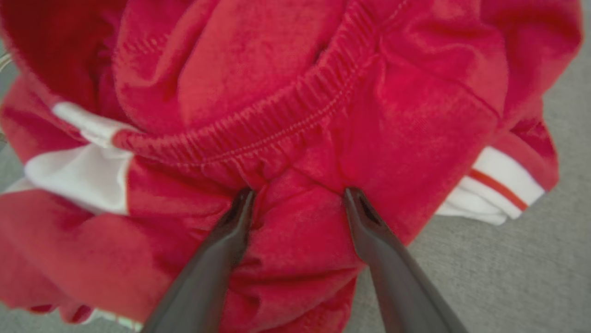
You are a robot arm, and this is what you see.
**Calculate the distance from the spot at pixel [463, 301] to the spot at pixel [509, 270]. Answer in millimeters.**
Close to 24 millimetres.

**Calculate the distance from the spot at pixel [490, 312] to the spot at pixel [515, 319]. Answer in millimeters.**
Close to 11 millimetres.

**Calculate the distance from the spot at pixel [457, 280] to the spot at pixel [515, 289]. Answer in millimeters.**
Close to 25 millimetres.

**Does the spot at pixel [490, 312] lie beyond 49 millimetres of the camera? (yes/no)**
yes

